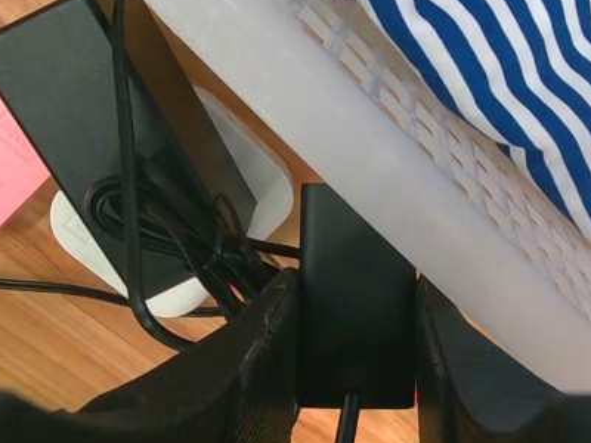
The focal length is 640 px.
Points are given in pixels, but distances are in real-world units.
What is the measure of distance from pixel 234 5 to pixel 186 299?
0.426 feet

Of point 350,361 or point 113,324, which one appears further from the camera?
point 113,324

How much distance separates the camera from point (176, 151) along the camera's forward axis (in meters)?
0.153

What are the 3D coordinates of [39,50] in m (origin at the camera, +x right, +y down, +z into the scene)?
(-0.055, -0.037, 0.145)

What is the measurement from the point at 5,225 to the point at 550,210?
17.2 cm

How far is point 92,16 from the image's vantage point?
143 mm

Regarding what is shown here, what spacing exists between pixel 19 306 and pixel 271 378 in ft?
0.560

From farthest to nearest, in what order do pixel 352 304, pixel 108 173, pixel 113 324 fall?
pixel 113 324
pixel 108 173
pixel 352 304

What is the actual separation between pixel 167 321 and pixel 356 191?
136 millimetres

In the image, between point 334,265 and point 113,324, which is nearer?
point 334,265

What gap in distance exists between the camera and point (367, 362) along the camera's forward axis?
0.132 m

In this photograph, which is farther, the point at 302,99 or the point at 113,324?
the point at 113,324

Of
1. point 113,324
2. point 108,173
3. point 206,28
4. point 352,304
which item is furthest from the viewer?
point 113,324

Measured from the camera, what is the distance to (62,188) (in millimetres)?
155

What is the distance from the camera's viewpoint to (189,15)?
100mm

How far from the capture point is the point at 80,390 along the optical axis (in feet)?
0.795

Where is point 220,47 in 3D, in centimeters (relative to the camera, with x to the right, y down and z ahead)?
(-1.1, -2.7, 10.2)

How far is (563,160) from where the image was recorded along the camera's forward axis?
6.35 inches

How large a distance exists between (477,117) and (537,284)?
5.4 cm

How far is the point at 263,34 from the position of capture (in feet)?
0.334

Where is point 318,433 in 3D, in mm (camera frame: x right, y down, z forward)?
(10, 81, 249)

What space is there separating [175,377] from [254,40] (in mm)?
52

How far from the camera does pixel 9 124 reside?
19.4 cm
